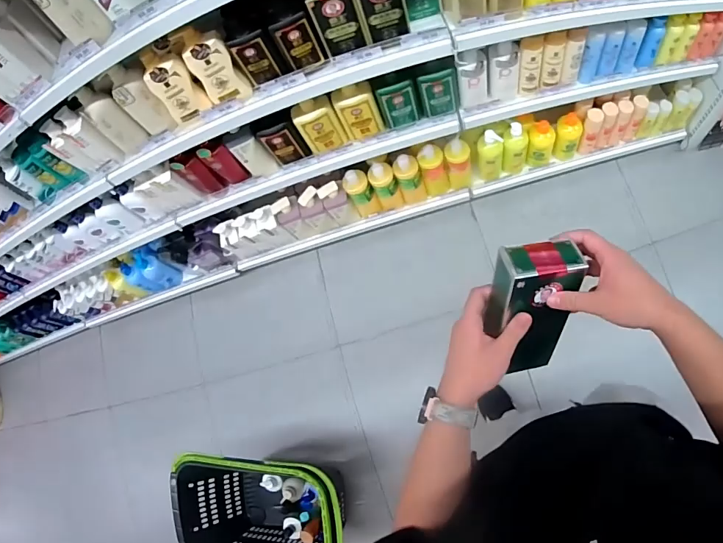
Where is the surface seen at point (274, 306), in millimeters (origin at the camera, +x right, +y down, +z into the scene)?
(-321, 127, 1627)

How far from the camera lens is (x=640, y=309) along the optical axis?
395mm

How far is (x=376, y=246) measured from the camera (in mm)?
1581

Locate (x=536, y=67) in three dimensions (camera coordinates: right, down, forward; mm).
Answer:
(416, -510, 977)

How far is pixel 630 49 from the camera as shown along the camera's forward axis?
36.33 inches

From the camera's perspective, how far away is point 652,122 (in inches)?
47.29

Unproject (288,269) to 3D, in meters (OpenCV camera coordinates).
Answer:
(-0.266, -0.007, 1.630)

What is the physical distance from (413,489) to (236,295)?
52.56 inches

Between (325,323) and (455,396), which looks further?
(325,323)

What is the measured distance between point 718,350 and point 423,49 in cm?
78.0

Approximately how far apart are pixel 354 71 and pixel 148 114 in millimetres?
457

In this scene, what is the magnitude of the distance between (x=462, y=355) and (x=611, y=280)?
7.16 inches

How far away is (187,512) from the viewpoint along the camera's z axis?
111.8 cm

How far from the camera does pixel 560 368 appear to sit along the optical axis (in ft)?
4.376

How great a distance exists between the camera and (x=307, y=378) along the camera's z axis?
155.8 centimetres

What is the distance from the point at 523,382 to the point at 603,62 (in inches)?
38.56

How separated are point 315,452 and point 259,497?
25.7 cm

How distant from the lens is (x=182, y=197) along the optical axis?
1.174 meters

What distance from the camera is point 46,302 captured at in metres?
1.531
